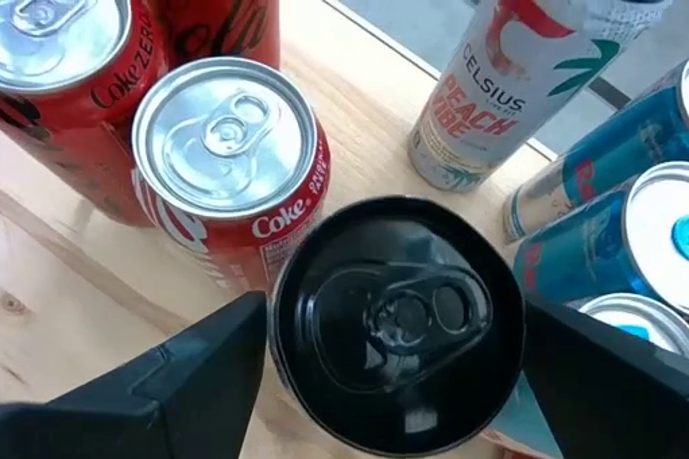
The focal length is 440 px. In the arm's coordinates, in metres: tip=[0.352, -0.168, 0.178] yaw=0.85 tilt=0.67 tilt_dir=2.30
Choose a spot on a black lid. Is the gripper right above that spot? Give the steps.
Black lid: at (395, 321)
Going straight down, the gripper lands at: (402, 316)
Error right in the image ≈ -0.005 m
Error up in the image ≈ -0.003 m
Image right, in the arm's axes = (cos(yaw), sin(yaw)) = (cos(0.85), sin(0.85)) = (0.660, 0.751)
Image up, in the arm's axes = (-sin(yaw), cos(yaw)) = (-0.751, 0.660)
Move = error right × image right + error up × image up = -0.005 × (0.660, 0.751) + (-0.003) × (-0.751, 0.660) = (-0.001, -0.006) m
Goal = tip + move = (0.352, -0.168) + (-0.001, -0.006) = (0.351, -0.174) m
Length of the move = √((-0.001)² + (-0.006)²) = 0.006 m
Lined up (within 0.02 m)? 0.006 < 0.02, so yes
